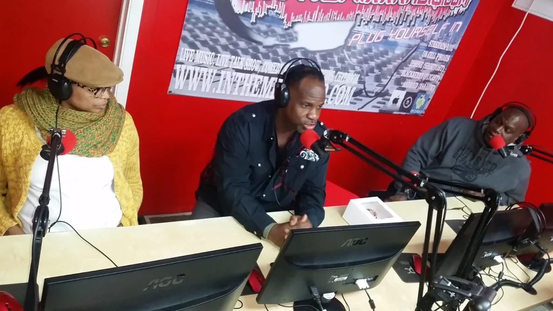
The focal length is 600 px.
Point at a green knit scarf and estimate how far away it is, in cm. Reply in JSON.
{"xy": [75, 121], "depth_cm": 181.9}
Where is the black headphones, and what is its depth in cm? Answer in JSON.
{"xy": [59, 68], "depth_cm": 169.7}
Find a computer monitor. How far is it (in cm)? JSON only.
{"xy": [332, 262], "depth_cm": 157.7}
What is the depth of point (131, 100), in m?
2.45
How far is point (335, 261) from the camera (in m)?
1.58
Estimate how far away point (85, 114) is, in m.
1.83
